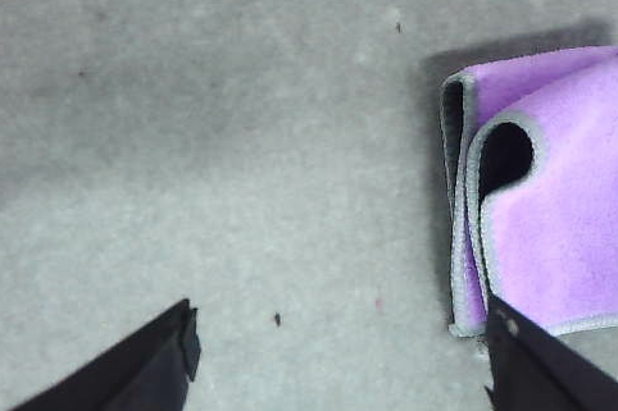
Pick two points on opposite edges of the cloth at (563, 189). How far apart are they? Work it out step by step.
True size ≈ 13.0 cm
Edge pixels: (557, 51), (570, 330)
Apparent size = √((570 − 557)² + (330 − 51)²) = 279 px
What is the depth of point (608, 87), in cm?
25.5
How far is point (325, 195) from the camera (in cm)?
23.0
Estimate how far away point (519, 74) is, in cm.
23.9
